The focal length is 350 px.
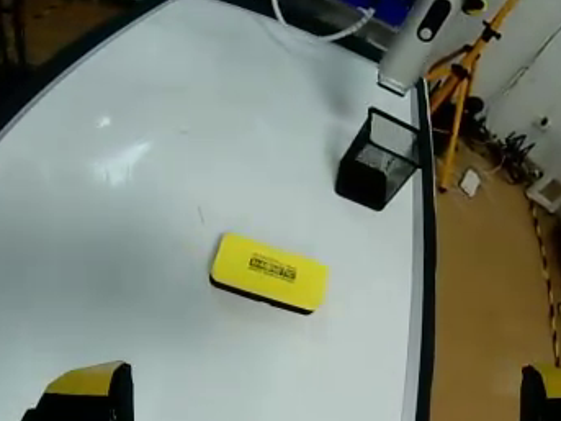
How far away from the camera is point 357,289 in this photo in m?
0.366

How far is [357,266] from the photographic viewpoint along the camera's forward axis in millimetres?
384

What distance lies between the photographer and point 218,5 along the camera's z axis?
0.668 m

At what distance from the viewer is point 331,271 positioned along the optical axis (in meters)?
0.371

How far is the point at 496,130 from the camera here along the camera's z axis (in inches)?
94.09

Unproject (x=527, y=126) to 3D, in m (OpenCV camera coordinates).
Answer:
(2.014, -0.722, 2.261)

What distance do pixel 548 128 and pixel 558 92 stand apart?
353 mm

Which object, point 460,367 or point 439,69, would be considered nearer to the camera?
point 460,367

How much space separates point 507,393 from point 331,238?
146.3cm

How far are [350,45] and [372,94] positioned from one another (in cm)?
19.7

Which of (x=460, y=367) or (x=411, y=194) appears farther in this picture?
(x=460, y=367)

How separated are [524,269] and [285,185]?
6.276 ft

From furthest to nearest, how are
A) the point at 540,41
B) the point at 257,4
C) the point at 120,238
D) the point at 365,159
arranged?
the point at 540,41 → the point at 257,4 → the point at 365,159 → the point at 120,238

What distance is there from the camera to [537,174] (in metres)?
2.365

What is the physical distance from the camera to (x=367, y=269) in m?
0.385

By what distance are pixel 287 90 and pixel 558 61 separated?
8.408ft

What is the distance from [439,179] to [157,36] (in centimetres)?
167.3

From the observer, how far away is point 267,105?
50.4 cm

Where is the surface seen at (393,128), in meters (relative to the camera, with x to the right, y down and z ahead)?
(0.140, -0.104, 0.410)

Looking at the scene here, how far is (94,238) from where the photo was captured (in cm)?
31.3

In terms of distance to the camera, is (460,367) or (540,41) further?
(540,41)

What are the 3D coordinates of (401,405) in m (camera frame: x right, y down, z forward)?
(0.119, 0.201, 0.297)

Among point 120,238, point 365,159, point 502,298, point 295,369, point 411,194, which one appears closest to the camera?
point 295,369
